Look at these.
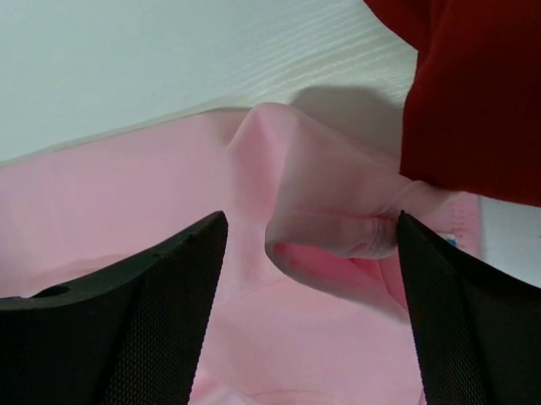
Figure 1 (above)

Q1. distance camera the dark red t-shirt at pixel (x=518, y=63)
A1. 0.126 metres.

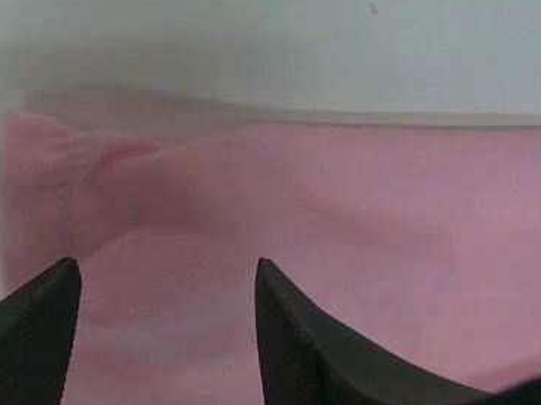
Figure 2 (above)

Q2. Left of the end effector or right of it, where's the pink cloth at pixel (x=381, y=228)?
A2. Right.

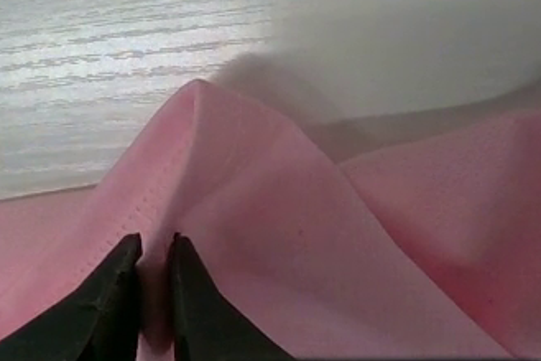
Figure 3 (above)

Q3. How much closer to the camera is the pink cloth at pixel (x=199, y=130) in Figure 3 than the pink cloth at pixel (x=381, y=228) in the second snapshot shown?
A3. 0.051 metres.

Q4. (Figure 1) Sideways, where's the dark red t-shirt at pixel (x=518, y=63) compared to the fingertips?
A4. Right: 0.068 metres.

